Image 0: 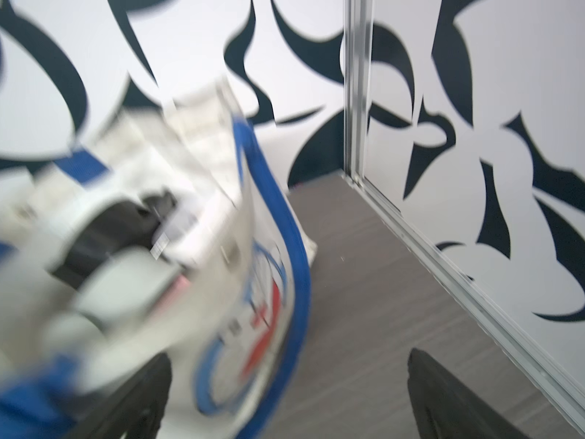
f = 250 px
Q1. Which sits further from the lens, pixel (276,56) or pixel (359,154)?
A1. Pixel (359,154).

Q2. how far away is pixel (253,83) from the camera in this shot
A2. 0.404 m.

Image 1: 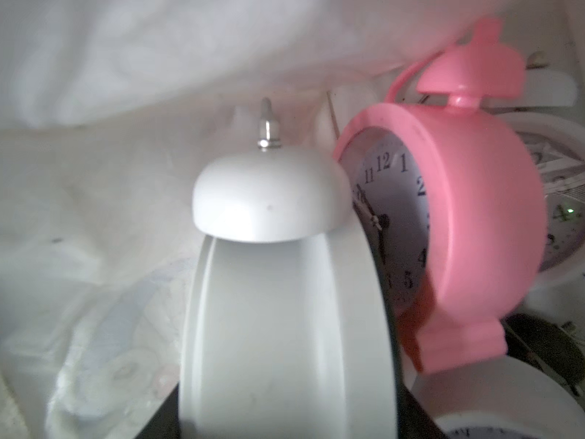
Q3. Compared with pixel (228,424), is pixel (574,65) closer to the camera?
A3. Nope.

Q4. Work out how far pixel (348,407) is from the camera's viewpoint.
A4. 0.060 m.

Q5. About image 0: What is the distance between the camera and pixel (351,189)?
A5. 0.485 m.

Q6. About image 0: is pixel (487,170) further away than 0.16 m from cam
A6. Yep.

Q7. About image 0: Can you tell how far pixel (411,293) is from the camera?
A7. 0.316 m.

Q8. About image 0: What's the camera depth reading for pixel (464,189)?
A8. 0.332 m.

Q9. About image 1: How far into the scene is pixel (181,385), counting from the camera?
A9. 0.063 m.

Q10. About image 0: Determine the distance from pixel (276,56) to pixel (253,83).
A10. 0.053 m.

